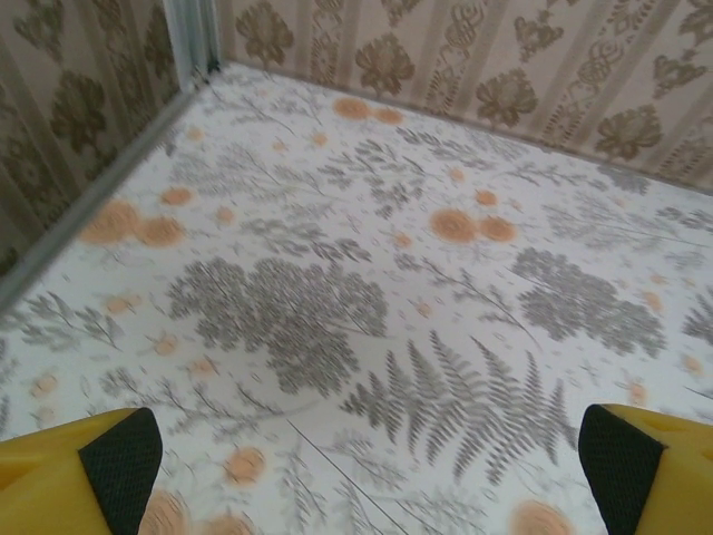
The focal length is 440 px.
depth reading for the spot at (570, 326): 338 millimetres
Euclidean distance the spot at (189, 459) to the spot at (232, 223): 179 millimetres
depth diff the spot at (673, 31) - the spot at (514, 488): 137 millimetres
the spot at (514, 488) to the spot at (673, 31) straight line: 425 millimetres
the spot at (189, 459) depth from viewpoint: 244 millimetres
